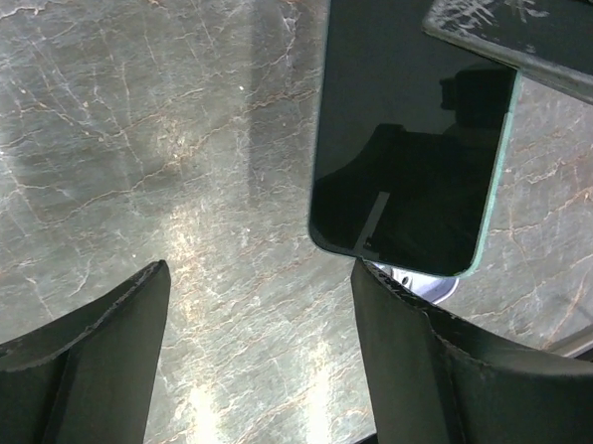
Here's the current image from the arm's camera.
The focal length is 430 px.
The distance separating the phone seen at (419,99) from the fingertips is 86mm.
